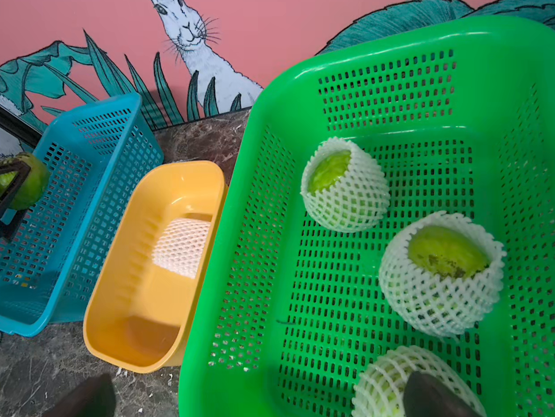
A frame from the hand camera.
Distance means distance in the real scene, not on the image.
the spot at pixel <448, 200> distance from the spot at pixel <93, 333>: 425 mm
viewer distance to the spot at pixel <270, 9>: 402 mm
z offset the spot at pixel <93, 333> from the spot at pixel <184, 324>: 51 mm
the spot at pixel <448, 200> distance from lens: 317 mm
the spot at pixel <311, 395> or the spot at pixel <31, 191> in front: the spot at pixel <311, 395>
